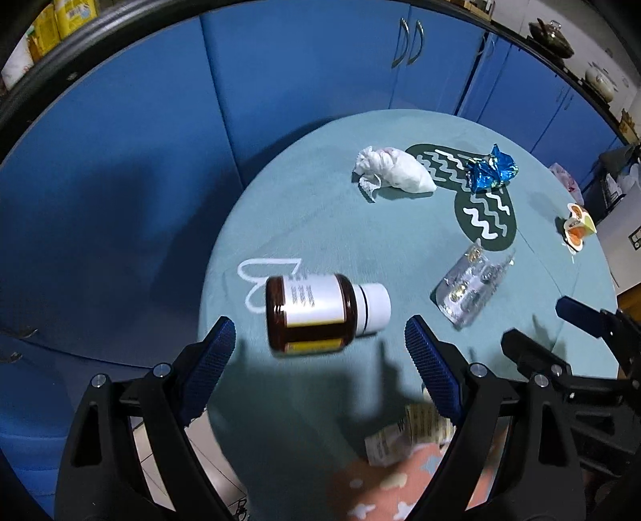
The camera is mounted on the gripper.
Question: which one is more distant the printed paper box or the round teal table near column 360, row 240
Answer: round teal table

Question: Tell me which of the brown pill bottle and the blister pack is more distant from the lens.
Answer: blister pack

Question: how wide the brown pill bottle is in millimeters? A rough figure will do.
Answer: 43

